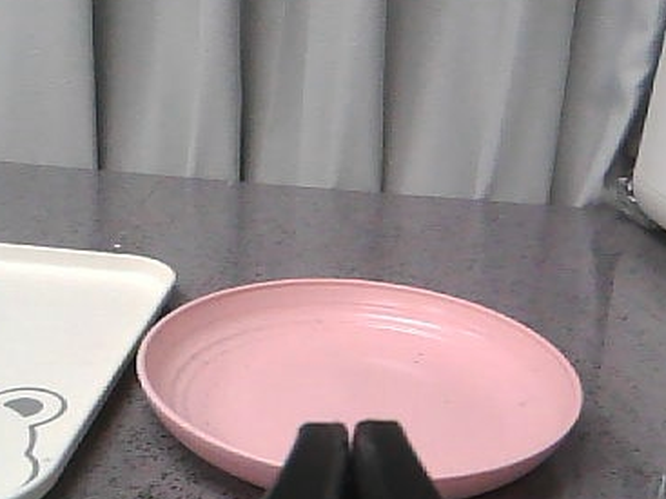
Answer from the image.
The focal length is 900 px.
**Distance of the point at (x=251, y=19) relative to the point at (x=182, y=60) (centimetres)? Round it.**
approx. 7cm

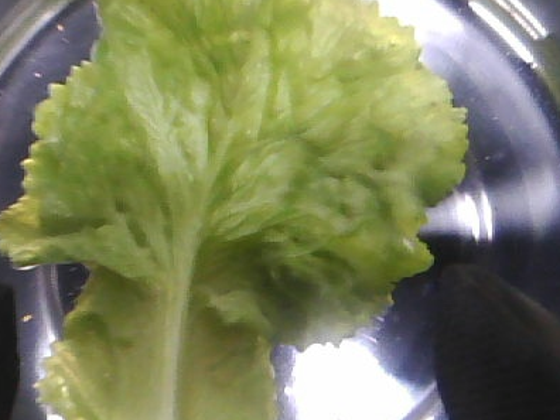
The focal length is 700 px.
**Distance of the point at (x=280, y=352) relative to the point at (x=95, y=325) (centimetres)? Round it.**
approx. 5cm

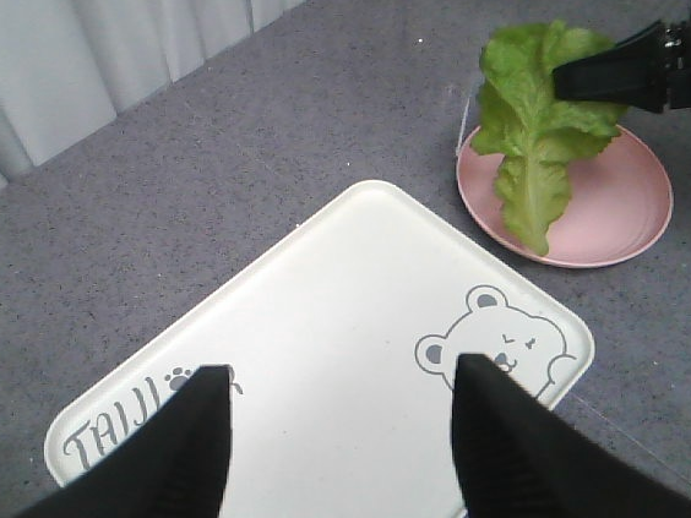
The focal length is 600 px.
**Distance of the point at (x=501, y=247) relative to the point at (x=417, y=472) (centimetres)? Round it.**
approx. 22cm

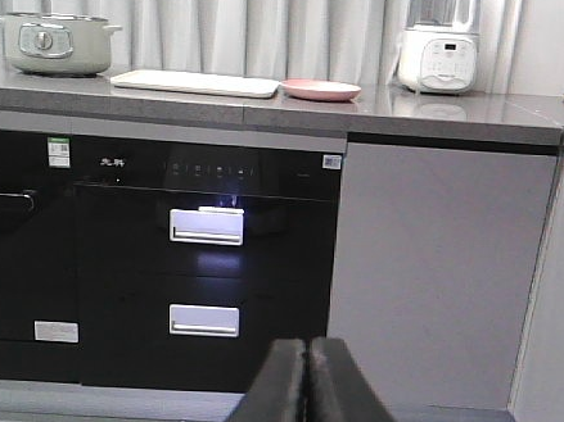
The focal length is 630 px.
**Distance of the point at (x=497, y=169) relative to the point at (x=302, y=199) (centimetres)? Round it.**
approx. 43cm

